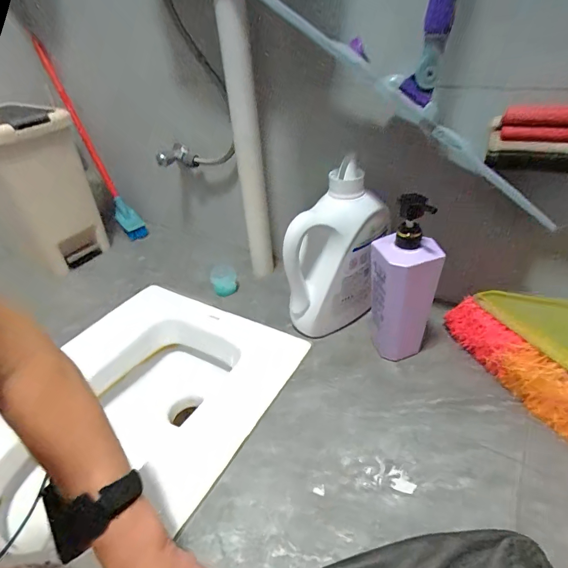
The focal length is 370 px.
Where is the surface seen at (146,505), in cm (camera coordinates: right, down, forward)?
(-13.5, 21.8, 36.5)

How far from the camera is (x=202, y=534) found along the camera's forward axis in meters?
0.446

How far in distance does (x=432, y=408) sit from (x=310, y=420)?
0.181 m

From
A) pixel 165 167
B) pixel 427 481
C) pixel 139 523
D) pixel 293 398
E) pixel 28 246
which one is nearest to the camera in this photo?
pixel 139 523

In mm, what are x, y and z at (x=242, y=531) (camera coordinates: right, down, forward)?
(-50, 298, 447)

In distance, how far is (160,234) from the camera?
3.576 feet

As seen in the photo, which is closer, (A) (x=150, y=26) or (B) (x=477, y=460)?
(B) (x=477, y=460)

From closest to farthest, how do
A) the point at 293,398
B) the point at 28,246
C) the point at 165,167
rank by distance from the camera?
the point at 293,398, the point at 28,246, the point at 165,167

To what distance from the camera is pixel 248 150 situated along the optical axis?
0.859m

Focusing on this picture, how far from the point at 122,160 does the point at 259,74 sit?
522mm

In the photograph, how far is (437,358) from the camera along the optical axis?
63.2 centimetres

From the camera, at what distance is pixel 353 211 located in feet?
2.003

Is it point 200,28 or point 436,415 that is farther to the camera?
point 200,28

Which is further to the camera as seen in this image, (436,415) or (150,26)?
(150,26)

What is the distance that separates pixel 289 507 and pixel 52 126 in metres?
0.911

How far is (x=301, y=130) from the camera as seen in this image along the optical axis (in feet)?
2.497

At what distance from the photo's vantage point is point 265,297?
3.049ft

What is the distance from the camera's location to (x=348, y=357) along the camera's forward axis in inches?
26.09

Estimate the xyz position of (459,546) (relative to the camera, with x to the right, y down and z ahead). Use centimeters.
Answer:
(18.4, 27.5, 38.9)

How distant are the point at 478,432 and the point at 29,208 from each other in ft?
3.210

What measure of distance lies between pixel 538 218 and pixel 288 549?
20.21 inches

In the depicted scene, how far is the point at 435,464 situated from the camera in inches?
19.00

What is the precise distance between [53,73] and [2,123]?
389mm
